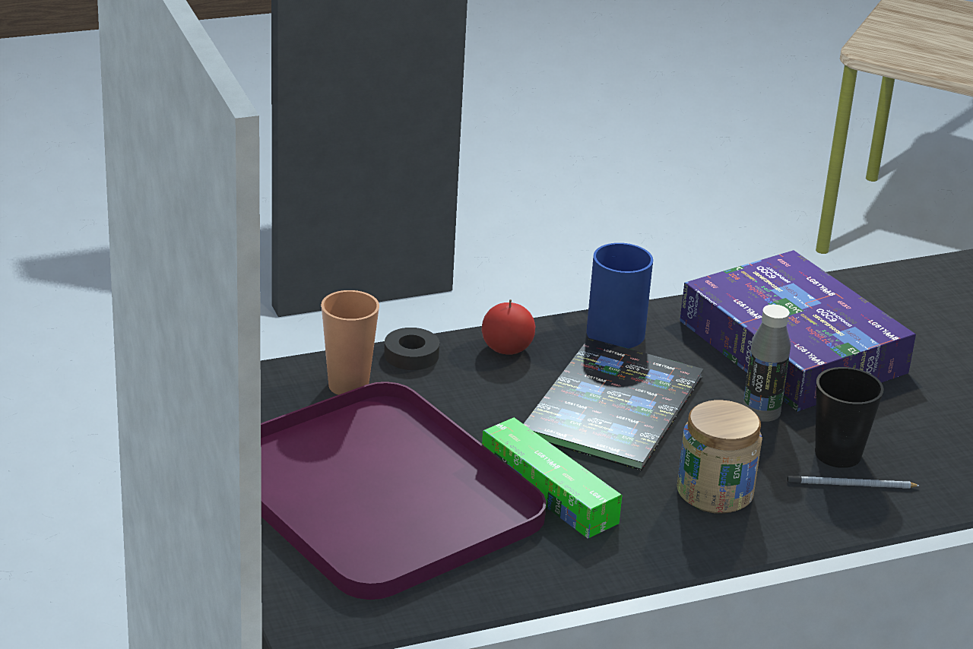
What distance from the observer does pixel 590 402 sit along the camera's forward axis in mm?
2432

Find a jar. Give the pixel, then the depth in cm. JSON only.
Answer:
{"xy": [720, 457], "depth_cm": 223.5}

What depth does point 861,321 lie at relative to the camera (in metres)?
2.530

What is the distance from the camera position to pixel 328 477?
2.294m

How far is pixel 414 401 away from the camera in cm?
241.8

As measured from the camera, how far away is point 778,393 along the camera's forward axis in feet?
7.948

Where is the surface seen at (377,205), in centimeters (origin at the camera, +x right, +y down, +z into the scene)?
(-21.1, -23.1, 405.9)

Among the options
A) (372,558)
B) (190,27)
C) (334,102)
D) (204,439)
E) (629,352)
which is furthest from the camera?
(334,102)

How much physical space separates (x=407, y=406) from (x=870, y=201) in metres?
2.459

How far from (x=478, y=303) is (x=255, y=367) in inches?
93.62

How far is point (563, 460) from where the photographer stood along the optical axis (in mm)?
2281

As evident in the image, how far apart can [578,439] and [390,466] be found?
217 millimetres

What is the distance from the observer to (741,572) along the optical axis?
2.199 m

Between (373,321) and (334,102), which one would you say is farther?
(334,102)

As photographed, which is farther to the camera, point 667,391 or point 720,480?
point 667,391

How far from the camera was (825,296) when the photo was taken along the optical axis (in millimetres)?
2577

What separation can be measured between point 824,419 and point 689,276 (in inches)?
79.02

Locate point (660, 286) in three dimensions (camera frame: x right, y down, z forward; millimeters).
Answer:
(358, -77, 4292)
